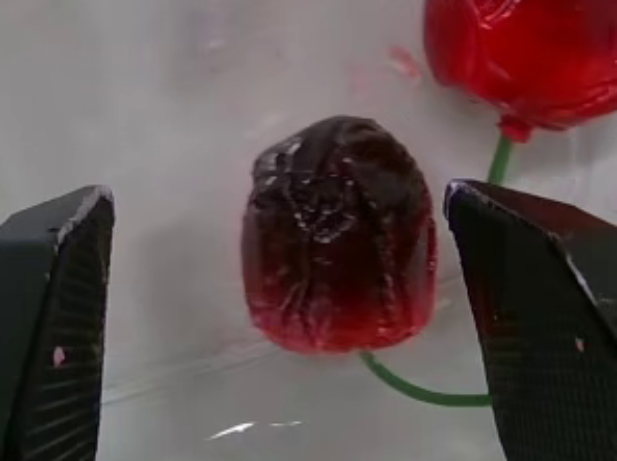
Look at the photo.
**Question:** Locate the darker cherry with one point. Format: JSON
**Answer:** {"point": [345, 237]}

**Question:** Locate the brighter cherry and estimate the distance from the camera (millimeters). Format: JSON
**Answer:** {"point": [543, 13], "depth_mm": 100}

